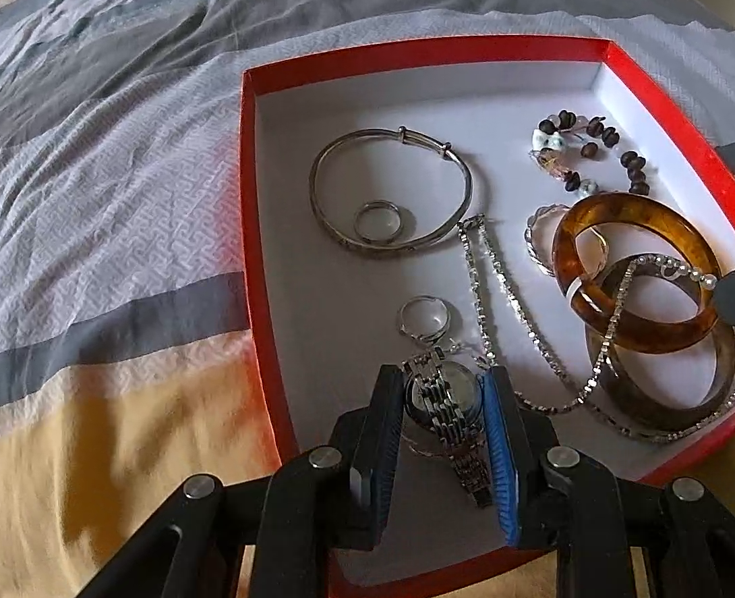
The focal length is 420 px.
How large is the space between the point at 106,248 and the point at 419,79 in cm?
17.2

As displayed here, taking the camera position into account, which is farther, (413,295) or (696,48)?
(696,48)

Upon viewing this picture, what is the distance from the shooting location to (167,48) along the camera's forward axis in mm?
254

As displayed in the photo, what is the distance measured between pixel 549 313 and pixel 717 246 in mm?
104

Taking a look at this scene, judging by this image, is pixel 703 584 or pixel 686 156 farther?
pixel 686 156

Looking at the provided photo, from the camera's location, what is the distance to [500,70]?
189 millimetres

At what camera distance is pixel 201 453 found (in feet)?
0.41

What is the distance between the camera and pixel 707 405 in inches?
4.58

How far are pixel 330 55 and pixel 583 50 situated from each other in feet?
0.47

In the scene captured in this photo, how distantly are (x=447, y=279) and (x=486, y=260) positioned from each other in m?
0.02

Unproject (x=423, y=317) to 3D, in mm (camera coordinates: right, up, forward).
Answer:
(20, -7, 149)

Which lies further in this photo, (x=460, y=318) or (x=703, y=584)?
(x=460, y=318)

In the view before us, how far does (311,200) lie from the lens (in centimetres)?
17.1

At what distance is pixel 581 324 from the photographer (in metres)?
0.14

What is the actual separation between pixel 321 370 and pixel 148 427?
0.07 metres

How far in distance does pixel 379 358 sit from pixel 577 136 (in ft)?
0.51

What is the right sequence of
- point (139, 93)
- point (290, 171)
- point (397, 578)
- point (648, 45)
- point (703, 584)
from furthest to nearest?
point (648, 45) → point (139, 93) → point (290, 171) → point (397, 578) → point (703, 584)

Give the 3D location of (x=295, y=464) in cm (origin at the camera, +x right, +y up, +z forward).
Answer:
(-1.6, -3.4, 8.1)

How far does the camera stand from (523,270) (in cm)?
15.5

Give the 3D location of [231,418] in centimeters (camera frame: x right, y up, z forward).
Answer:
(-4.6, -3.9, 12.9)

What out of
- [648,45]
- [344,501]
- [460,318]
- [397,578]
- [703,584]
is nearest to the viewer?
[703,584]

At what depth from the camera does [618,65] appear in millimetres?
177

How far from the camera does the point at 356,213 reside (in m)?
0.17
